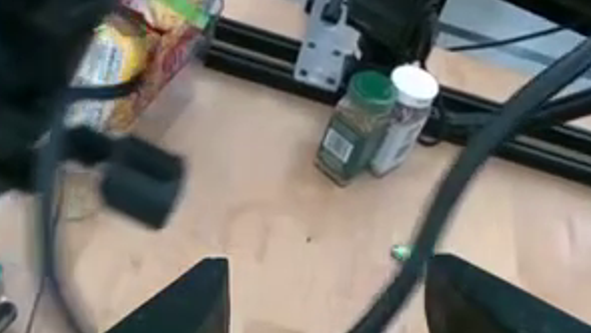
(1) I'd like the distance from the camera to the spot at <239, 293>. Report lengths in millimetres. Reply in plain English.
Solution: 524 millimeters.
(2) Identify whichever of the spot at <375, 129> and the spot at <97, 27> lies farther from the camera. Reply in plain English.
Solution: The spot at <375, 129> is more distant.
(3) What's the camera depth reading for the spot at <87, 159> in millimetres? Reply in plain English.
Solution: Around 273 millimeters.
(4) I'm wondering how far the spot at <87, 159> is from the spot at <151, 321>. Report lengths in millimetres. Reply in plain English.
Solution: Somewhere around 209 millimeters.
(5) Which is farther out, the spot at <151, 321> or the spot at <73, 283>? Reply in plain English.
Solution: That's the spot at <73, 283>.
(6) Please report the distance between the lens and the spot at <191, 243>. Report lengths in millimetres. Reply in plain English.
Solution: About 545 millimeters.
